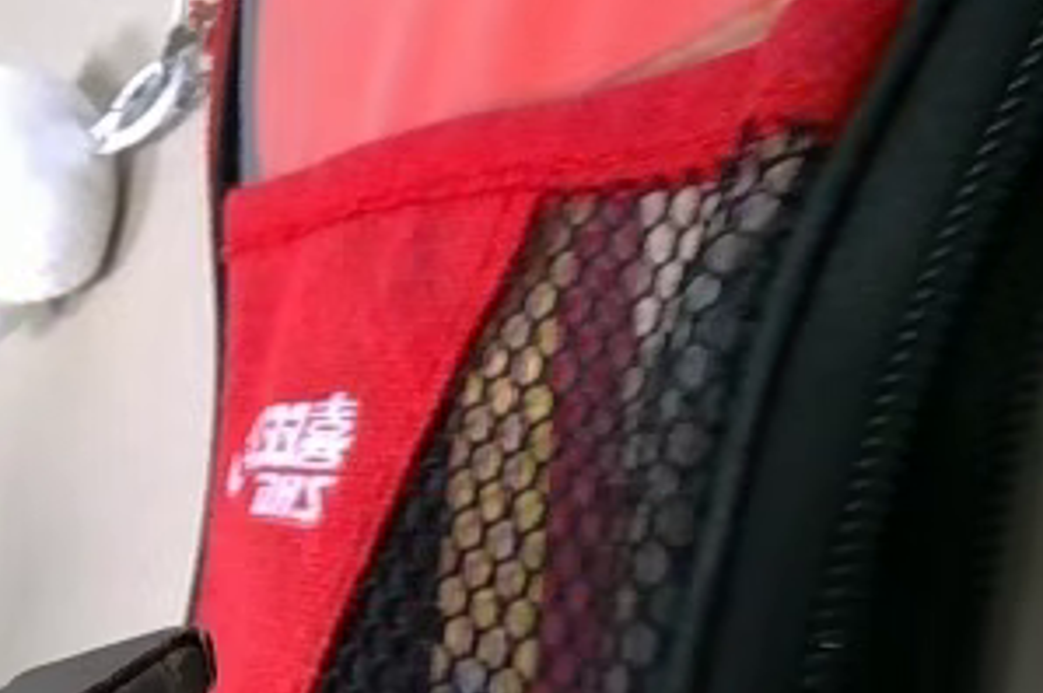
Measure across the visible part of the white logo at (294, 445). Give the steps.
Physical span ≈ 1.6 cm
Endpoints: (263, 520), (313, 401)
Span in the image = √((313 − 263)² + (520 − 401)²) = 129 px
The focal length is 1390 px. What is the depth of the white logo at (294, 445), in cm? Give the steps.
Distance from the camera = focal length × physical span ÷ span in the image = 1390 × 1.6 ÷ 129 = 17.2 cm
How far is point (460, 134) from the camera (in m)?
0.150
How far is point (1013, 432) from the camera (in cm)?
11.1
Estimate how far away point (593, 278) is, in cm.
12.5
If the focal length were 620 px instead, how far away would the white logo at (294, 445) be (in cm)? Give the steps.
Distance from the camera = focal length × physical span ÷ span in the image = 620 × 1.6 ÷ 129 = 7.7 cm
